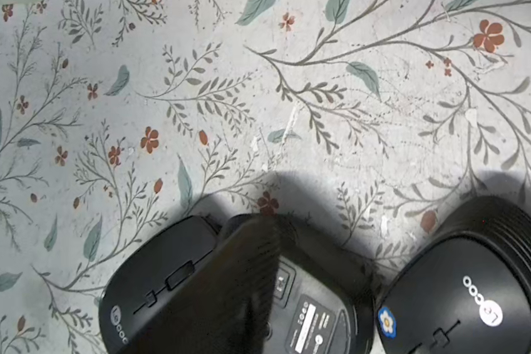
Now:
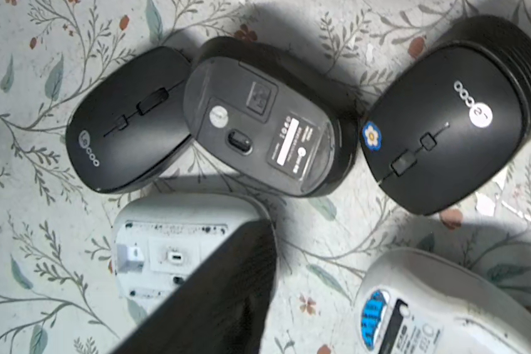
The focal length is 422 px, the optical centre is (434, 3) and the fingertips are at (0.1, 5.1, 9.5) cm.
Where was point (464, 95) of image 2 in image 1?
[473, 291]
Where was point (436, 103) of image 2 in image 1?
[447, 297]
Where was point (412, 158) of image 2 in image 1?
[427, 353]
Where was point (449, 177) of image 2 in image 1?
out of view
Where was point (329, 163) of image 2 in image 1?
[346, 352]
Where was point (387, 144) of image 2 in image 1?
[401, 334]
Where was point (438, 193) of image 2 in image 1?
out of view
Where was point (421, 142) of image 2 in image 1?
[434, 337]
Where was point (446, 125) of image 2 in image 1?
[457, 322]
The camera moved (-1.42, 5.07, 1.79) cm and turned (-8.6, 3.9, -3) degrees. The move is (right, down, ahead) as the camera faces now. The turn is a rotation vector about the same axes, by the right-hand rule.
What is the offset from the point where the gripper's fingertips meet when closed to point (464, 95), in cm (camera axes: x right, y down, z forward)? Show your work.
Match in image 1: (473, 291)
Lens distortion: small, but non-square pixels can throw off triangulation
Depth by eye ~ 17.9 cm
Right of the camera ~ 1.3 cm
Down from the camera ~ 3.6 cm
Offset = (right, down, depth) - fingertips = (1.3, 3.6, 17.9) - (0.1, 5.1, 9.5) = (1.2, -1.5, 8.4) cm
Between the fingers? no
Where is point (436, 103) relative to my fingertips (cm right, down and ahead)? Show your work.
Match in image 1: (447, 297)
Lens distortion: small, but non-square pixels can throw off triangulation
Depth by eye ~ 18.4 cm
Right of the camera ~ 0.1 cm
Down from the camera ~ 4.1 cm
Offset = (right, down, depth) - fingertips = (0.1, 4.1, 18.4) - (0.1, 5.1, 9.5) = (0.0, -1.0, 8.9) cm
Between the fingers? no
